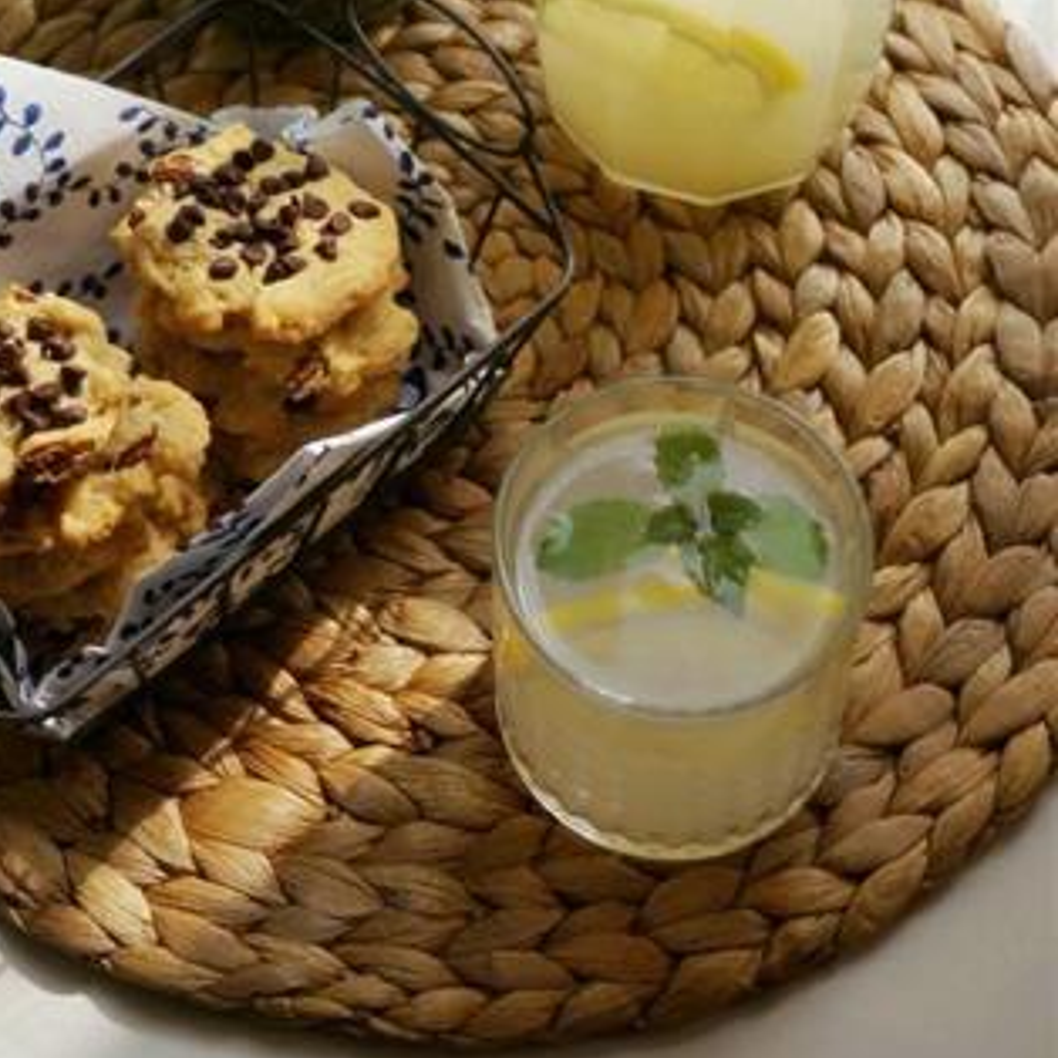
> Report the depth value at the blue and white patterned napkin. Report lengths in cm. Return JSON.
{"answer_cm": 94.1}
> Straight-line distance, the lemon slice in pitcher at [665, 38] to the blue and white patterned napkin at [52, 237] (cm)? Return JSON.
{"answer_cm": 15.9}
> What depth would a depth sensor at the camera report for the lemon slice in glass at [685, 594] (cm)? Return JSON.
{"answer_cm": 84.1}
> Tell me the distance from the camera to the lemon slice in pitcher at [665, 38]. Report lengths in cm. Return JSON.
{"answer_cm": 92.9}
